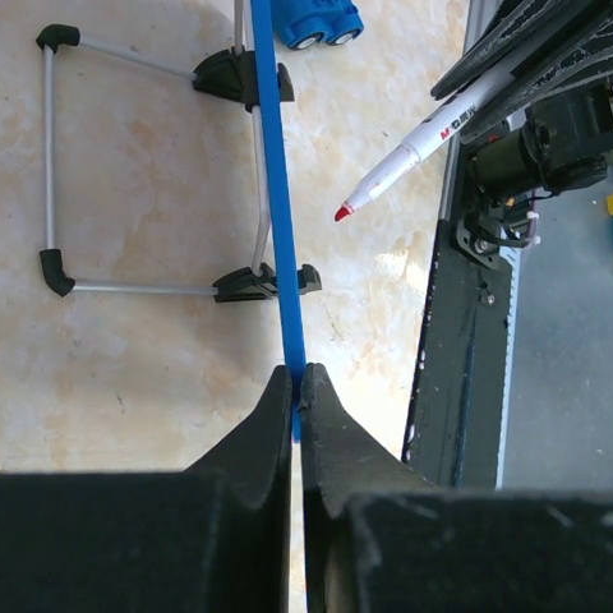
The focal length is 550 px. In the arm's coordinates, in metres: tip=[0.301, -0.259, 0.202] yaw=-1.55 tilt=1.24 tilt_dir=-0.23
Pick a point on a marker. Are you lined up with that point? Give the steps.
Marker: pixel (451, 115)
Going straight down, the gripper lands at: (96, 422)
Error right in the image ≈ 0.043 m
Error up in the image ≈ 0.087 m
Image right, in the arm's axes = (cos(yaw), sin(yaw)) = (cos(-1.55), sin(-1.55)) = (0.021, -1.000)
Image up, in the arm's axes = (-sin(yaw), cos(yaw)) = (1.000, 0.021)
Move = error right · image right + error up · image up = 0.043 · (0.021, -1.000) + 0.087 · (1.000, 0.021) = (0.088, -0.041) m
Goal = tip + move = (0.301, -0.259) + (0.088, -0.041) = (0.389, -0.300) m
Length of the move = √(0.088² + (-0.041)²) = 0.097 m
Lined up (within 0.02 m)? 0.097 ≥ 0.02, so no
